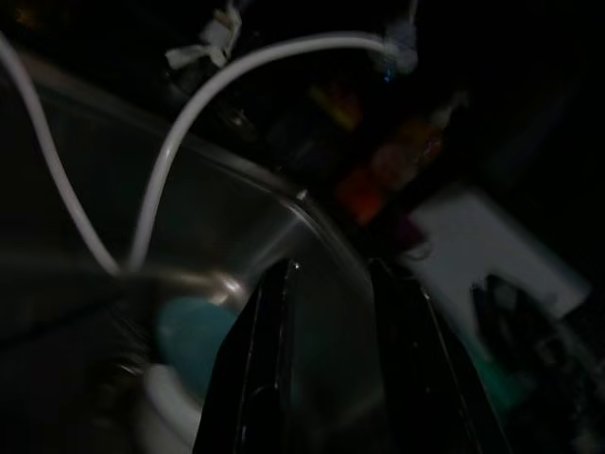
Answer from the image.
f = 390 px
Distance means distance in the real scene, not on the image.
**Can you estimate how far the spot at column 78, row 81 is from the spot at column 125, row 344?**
268 mm.

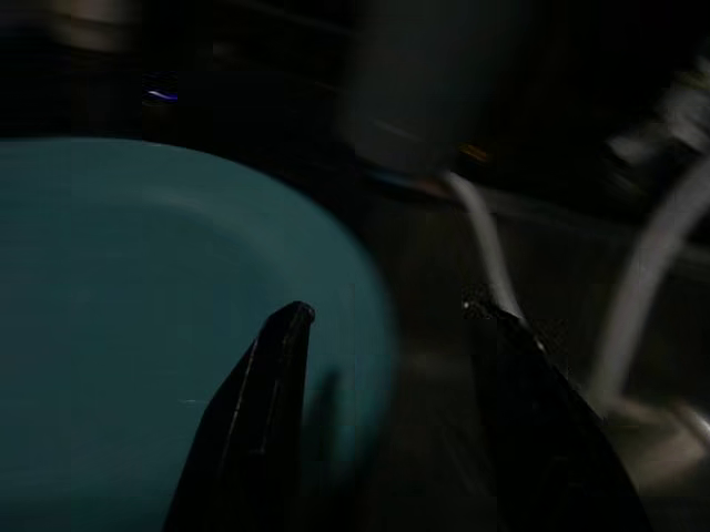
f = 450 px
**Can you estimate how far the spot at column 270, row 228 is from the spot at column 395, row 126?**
155 mm.

